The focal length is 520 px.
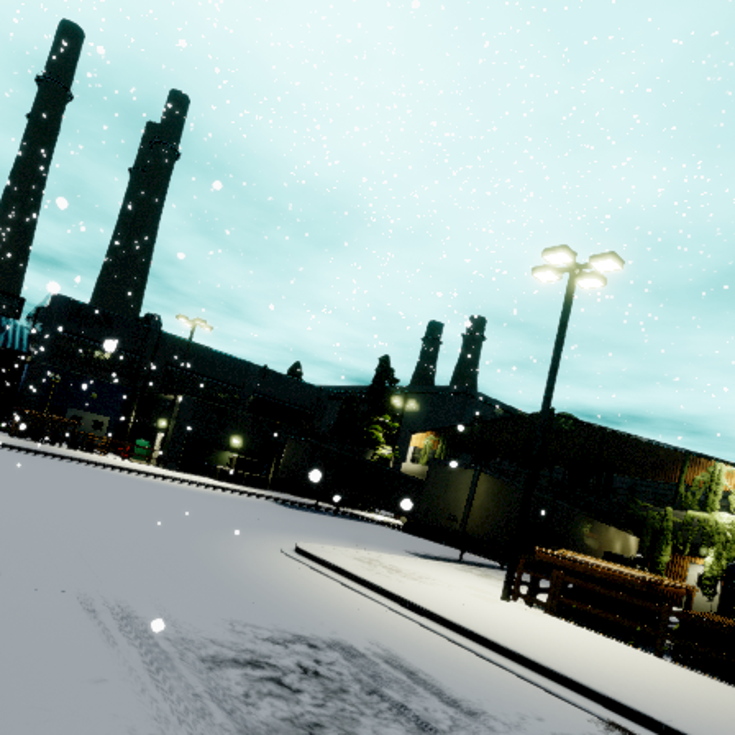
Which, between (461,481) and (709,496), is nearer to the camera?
(461,481)

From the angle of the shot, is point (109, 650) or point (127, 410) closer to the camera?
point (109, 650)

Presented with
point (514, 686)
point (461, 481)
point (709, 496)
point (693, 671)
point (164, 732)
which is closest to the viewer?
point (164, 732)

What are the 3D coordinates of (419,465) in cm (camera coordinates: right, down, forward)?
(415, 849, 4413)

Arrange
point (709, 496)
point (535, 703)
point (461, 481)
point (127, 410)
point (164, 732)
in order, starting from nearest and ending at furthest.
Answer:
point (164, 732) < point (535, 703) < point (461, 481) < point (709, 496) < point (127, 410)

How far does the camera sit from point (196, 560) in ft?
35.1

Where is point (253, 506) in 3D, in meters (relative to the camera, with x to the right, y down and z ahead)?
(-5.88, 7.19, 25.65)

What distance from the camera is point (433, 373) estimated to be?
261 ft

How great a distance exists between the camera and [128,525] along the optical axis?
12555 millimetres

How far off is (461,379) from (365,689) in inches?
2672

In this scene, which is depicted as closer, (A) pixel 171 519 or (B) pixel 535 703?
(B) pixel 535 703

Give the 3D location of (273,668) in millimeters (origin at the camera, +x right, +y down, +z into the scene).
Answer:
(-1180, 3780, 6057)

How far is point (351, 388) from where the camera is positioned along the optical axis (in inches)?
3093

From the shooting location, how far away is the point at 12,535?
8849 mm

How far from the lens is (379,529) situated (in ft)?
102

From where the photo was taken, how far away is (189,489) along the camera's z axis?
84.6 feet

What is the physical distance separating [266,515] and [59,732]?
19.6 m

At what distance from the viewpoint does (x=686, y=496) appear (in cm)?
2987

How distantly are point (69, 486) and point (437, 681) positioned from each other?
48.1 feet

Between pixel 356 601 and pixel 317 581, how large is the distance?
51.7 inches

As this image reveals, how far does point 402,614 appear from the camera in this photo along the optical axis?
10.6m

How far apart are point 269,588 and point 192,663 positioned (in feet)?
14.9

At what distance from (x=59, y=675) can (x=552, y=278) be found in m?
16.3
